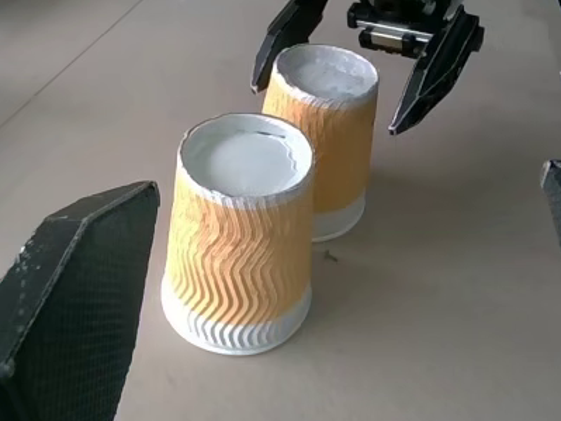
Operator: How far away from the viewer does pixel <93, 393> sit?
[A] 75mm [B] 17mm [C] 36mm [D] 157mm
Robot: A
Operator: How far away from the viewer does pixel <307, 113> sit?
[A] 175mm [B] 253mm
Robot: B
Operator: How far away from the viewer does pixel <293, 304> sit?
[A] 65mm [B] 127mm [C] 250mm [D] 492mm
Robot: C
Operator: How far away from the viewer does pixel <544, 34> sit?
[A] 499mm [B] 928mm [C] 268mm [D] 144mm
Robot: A
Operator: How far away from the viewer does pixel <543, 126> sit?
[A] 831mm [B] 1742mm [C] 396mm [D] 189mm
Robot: C
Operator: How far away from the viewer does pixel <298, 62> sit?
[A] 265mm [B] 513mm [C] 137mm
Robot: A
